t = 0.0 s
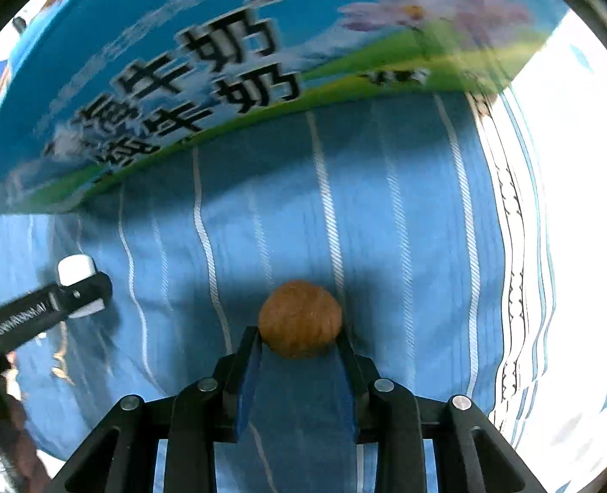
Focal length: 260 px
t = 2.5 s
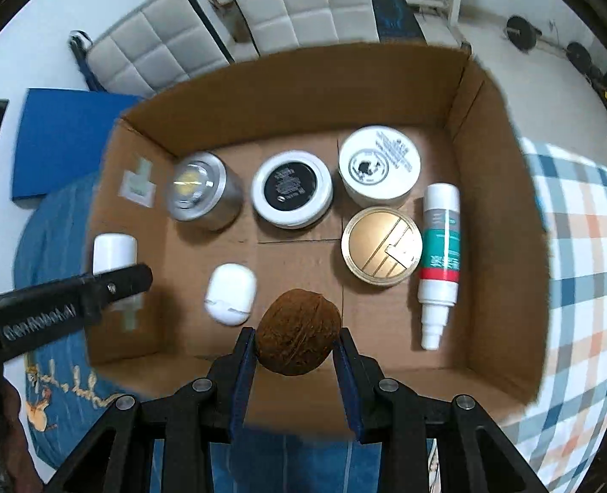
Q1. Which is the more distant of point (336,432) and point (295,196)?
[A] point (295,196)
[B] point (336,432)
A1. A

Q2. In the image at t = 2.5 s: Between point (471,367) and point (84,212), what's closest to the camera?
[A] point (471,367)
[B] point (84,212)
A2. A

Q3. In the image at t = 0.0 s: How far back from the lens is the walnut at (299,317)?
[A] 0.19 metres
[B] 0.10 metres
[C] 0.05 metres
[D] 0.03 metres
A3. B

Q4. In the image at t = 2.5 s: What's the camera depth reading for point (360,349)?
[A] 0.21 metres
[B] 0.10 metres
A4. A

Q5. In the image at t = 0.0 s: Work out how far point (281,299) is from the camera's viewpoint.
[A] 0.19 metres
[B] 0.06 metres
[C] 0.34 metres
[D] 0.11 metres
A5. D

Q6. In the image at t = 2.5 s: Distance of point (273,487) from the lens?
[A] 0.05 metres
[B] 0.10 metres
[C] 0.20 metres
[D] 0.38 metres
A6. C

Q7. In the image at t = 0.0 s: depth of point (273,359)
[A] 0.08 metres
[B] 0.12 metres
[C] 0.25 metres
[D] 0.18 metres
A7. B

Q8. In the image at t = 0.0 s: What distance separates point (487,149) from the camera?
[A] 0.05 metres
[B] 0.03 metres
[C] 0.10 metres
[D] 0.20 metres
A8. C

